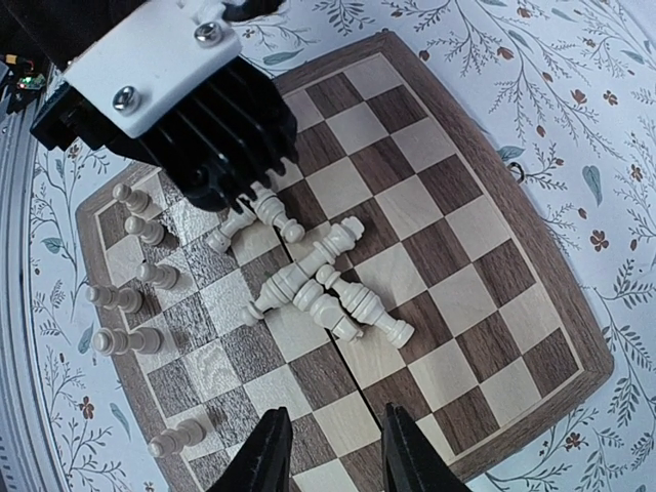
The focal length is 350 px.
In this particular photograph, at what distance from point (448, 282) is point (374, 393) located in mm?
72

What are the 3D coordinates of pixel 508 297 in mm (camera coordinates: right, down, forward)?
(101, 30, 177)

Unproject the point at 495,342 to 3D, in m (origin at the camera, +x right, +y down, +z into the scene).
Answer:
(0.091, 0.054, 0.173)

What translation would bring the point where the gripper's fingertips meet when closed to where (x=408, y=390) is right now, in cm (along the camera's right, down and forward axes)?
(4.1, 2.6, 7.9)

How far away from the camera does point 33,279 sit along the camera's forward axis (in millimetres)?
247

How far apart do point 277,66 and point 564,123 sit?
23.8 cm

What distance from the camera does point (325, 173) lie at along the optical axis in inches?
8.11

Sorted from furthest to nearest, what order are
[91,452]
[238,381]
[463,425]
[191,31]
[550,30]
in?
1. [550,30]
2. [91,452]
3. [238,381]
4. [463,425]
5. [191,31]

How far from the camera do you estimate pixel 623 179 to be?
0.206 metres

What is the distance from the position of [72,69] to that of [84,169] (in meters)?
0.243

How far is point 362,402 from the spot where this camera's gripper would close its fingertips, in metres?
0.088

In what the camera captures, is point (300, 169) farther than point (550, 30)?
No

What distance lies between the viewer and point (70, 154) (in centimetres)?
27.3

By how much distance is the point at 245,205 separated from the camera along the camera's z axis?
0.626 ft

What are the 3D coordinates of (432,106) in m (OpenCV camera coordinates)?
(0.067, -0.090, 0.210)

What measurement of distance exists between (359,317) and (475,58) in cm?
22.8

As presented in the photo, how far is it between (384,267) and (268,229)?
2.77 inches

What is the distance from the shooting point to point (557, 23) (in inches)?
9.73

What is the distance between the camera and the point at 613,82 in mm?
226

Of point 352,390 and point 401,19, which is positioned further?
point 401,19

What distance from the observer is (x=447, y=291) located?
18.3 cm

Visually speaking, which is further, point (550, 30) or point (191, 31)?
point (550, 30)

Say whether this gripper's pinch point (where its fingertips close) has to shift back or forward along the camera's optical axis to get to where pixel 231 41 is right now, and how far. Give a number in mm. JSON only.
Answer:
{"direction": "back", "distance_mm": 21}

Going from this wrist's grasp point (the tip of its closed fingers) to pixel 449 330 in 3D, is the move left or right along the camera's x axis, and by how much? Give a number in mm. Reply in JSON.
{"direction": "right", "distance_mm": 63}

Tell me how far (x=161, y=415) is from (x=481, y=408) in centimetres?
19.0

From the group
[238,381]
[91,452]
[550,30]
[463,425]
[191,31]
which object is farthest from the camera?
[550,30]

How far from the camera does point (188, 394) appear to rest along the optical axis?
185 mm
